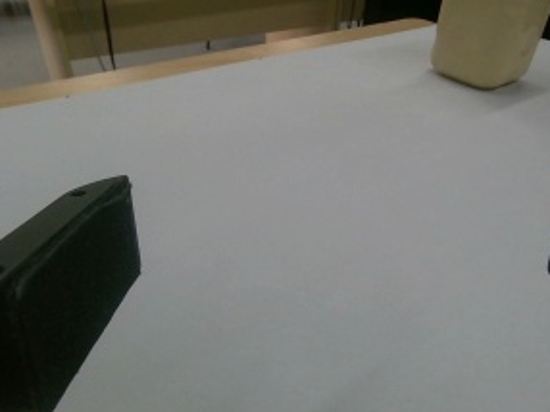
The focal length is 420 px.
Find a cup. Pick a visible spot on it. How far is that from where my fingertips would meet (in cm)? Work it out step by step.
Where the fingertips would meet: at (337, 194), depth ≈ 11.2 cm
Cup: at (497, 20), depth ≈ 37.9 cm
Forward = object depth − fingertip depth = 37.9 − 11.2 = 26.7 cm
Right of the fingertips ≈ 17.0 cm
Down from the fingertips ≈ -15.4 cm
Straight-line distance = √(forward² + right² + down²) = √(26.7² + 17.0² + (-15.4)²) = 35.2 cm
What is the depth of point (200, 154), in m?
0.29
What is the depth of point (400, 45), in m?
0.53
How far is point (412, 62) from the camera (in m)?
0.48
